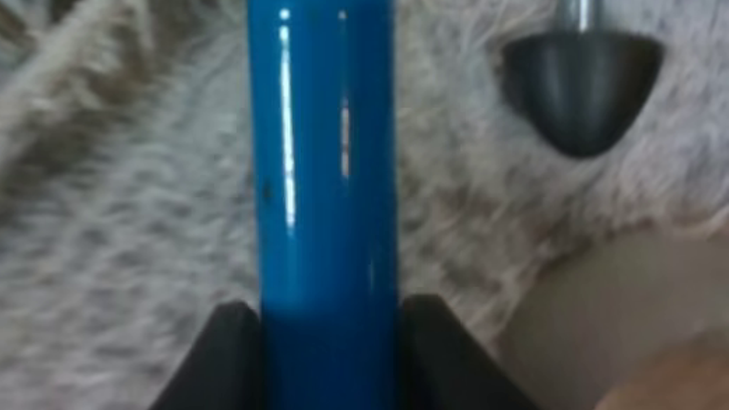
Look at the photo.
Is the breadth of the black cone at (581, 86) smaller than 0.04 meters? Return a boolean.
Answer:
True
Give me the direct distance from the black cone at (581, 86) to the blue cylinder at (319, 42).
Answer:
0.040 meters
Which sits closer to the camera, the blue cylinder at (319, 42) or the black cone at (581, 86), in this frame?
Answer:
The blue cylinder
